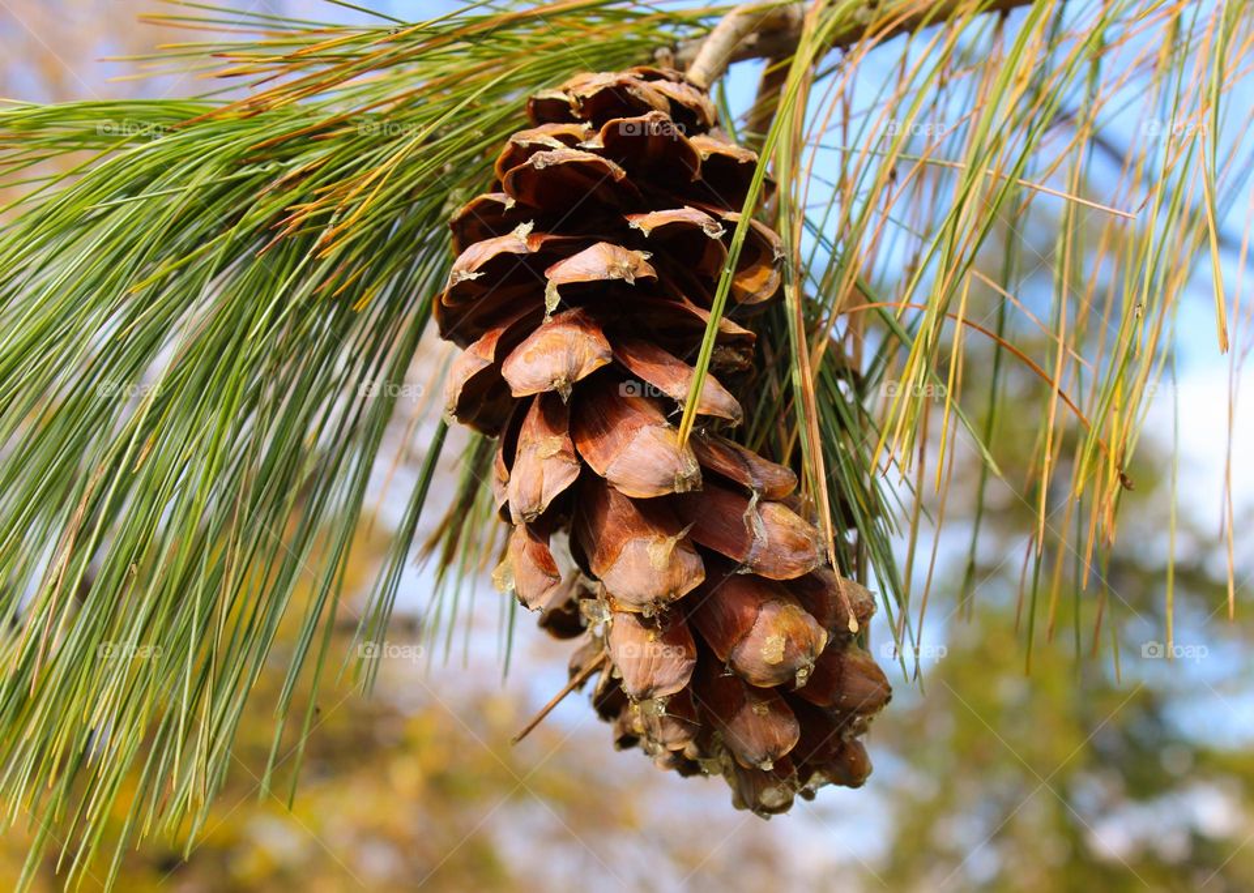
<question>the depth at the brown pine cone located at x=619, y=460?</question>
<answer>27.2 cm.</answer>
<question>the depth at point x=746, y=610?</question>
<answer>27.6 cm.</answer>
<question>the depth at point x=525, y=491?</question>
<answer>27.3 cm.</answer>
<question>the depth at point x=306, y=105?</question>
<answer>33.5 cm.</answer>
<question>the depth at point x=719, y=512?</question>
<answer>28.0 cm.</answer>
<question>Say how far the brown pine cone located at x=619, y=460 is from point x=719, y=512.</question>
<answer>2.2 cm.</answer>
